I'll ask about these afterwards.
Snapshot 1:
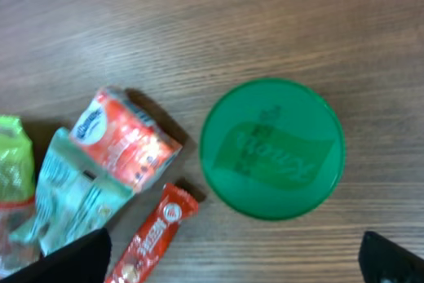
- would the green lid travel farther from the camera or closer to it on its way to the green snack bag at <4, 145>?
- farther
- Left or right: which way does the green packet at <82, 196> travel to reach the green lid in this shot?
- right
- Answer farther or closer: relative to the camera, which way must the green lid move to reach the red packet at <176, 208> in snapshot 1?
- farther
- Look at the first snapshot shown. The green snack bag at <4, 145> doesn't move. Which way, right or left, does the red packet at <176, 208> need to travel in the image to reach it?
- left
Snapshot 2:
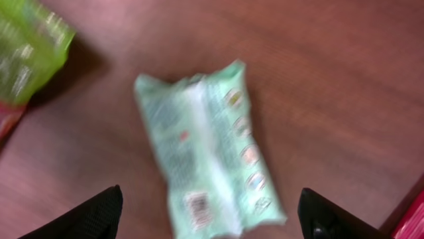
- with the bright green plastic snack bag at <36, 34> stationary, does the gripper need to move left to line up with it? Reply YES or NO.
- YES
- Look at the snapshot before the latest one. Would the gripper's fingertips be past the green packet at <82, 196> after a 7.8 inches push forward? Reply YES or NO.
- YES
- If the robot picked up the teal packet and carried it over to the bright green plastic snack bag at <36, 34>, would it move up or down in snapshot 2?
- up
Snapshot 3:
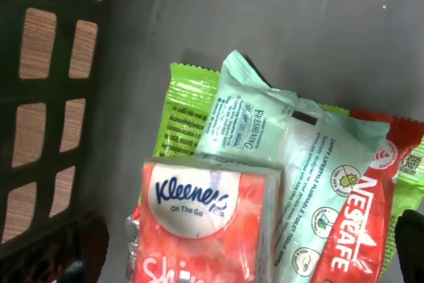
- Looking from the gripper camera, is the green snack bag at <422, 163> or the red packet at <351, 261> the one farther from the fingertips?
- the green snack bag
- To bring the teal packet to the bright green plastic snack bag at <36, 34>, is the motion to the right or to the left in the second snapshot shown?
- left
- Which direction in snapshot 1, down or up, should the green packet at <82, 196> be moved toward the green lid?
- up
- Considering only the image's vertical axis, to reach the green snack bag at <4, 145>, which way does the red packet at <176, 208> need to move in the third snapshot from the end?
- up
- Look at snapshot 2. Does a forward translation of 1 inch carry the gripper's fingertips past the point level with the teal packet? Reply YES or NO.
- NO
